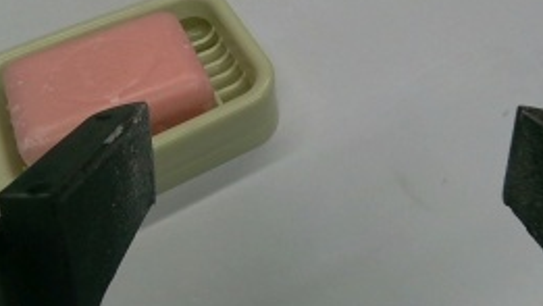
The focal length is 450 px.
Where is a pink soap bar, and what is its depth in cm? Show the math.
Position in the image: (127, 65)
Opposite edges: (11, 120), (196, 58)
Apparent size = √((196 - 11)² + (120 - 58)²) = 195 px
Physical size ≈ 7.5 cm
Distance from the camera = focal length × physical size / apparent size = 450 × 7.5 / 195 = 17.3 cm
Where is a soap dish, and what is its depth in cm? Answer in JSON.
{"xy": [234, 128], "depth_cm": 19.6}
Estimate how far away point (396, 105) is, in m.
0.232
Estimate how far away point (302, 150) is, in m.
0.215
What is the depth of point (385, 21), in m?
0.266
